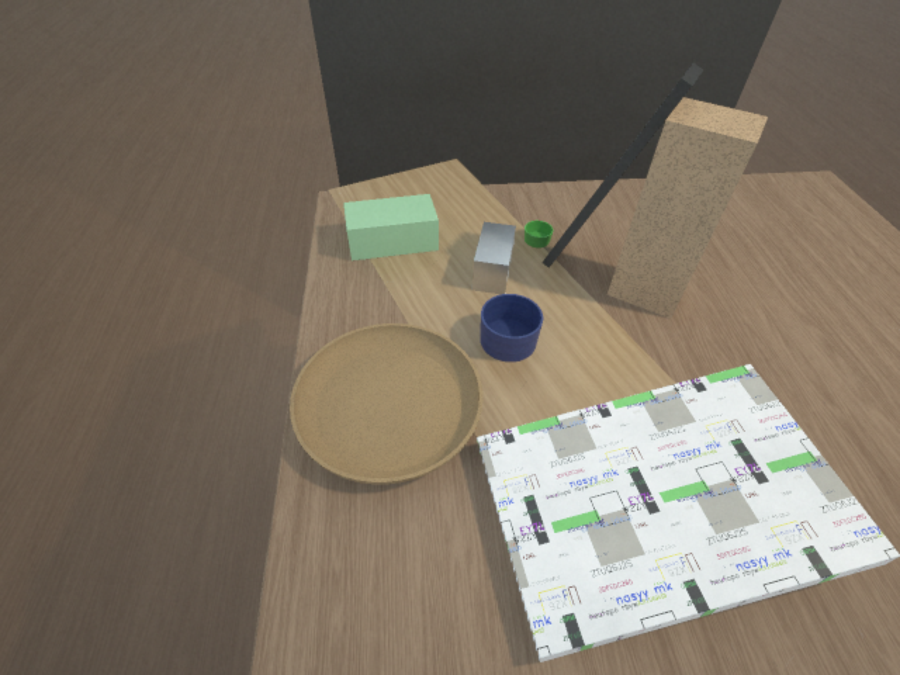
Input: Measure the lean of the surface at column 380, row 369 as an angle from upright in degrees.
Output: 90 deg
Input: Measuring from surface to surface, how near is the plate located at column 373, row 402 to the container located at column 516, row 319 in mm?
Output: 29 mm
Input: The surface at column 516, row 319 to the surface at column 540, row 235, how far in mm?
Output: 166 mm
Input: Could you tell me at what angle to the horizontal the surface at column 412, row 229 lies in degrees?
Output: 88 deg
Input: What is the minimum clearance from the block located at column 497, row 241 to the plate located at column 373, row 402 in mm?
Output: 97 mm
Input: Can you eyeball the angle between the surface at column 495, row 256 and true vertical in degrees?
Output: 88 deg
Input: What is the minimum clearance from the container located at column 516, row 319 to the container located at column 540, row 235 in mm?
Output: 136 mm
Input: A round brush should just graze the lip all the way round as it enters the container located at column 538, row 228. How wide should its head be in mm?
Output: 35 mm
